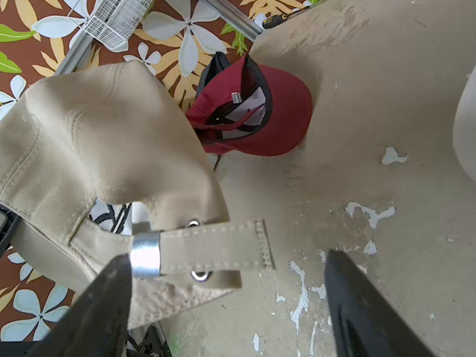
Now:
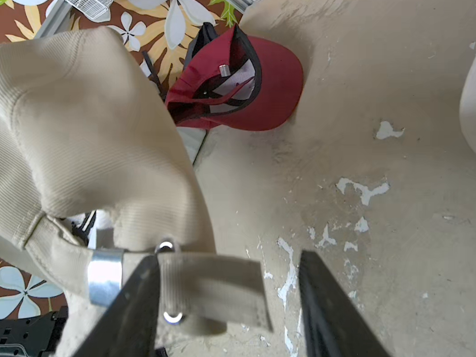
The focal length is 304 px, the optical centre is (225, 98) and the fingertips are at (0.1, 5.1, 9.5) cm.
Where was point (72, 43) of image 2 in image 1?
[110, 73]
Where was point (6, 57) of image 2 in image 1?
[58, 86]
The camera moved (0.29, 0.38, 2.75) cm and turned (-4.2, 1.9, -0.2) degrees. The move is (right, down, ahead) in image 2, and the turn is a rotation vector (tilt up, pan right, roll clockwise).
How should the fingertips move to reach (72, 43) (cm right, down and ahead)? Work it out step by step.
Match in image 1: (110, 73)
Lens distortion: small
Corrected for the turn = (110, 73) rotated by (4.2, -1.9, 0.2) degrees = (97, 49)
Parallax in x = 97 − 72 = 25 px
Pixels from centre = 97 − 225 = -128 px
Depth = (focal length × move right − pixels from centre × move ahead) / parallax = (304 × 0.29 − (-128) × 2.75) / 25 = (88.16 − (-352)) / 25 = 440.16 / 25 = 17.6 cm
Right of the camera ≈ -8.9 cm
Down from the camera ≈ -3.0 cm
Offset = (right, down, depth) − fingertips = (-8.9, -3.0, 17.6) − (0.1, 5.1, 9.5) = (-9.0, -8.1, 8.1) cm
Between the fingers? no
